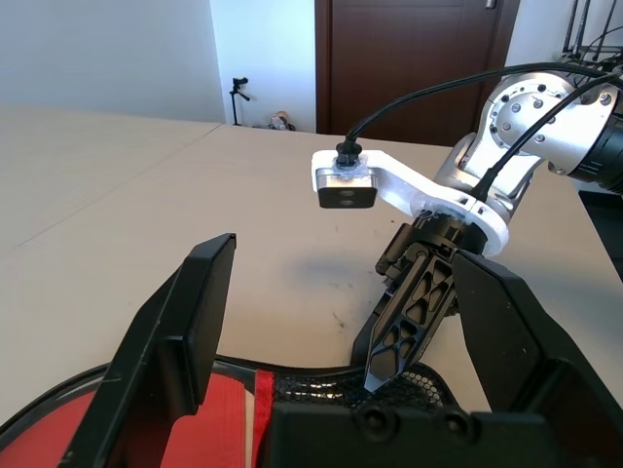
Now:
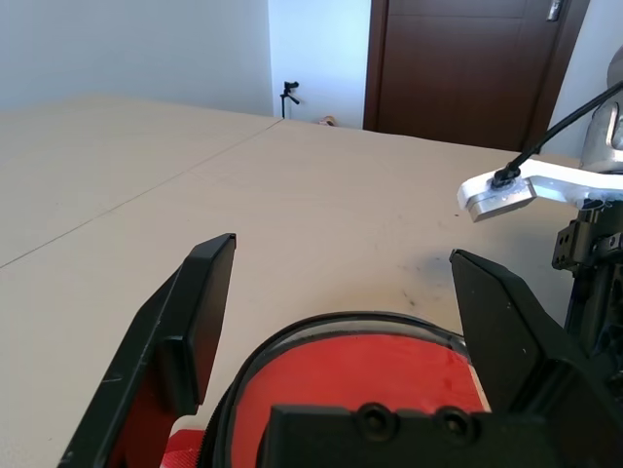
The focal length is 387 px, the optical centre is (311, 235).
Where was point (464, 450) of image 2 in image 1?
on the gripper
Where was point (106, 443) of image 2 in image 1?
on the gripper
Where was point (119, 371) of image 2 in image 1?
on the gripper
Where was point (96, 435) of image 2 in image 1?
on the gripper
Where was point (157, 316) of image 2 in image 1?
on the gripper
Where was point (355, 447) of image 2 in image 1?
on the gripper
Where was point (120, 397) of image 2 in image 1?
on the gripper
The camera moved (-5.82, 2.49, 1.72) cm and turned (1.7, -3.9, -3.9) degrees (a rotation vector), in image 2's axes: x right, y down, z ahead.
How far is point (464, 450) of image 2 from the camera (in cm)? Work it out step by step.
Match in image 1: it moves with the camera, so can't triangulate
Estimated depth ≈ 5.5 cm
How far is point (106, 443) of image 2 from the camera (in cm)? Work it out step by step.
Match in image 1: it moves with the camera, so can't triangulate
Estimated depth ≈ 5.7 cm
